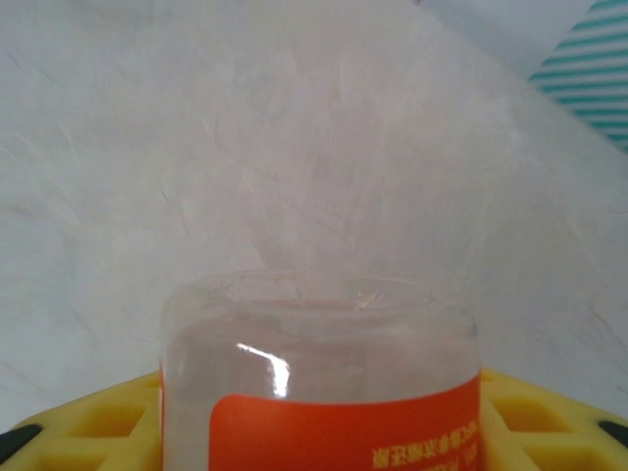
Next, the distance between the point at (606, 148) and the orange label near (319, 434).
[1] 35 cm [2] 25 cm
2
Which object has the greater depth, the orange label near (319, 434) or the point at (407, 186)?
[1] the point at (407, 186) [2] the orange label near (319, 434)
1
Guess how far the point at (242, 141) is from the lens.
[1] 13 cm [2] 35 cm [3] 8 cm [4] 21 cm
4
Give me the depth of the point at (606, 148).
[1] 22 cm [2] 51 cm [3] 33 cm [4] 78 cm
1
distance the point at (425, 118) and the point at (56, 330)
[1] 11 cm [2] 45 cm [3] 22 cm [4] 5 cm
3
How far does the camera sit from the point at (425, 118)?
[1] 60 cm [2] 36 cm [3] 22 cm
3
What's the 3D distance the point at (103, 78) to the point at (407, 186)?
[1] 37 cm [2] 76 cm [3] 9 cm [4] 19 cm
4
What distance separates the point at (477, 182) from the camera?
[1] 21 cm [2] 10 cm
1
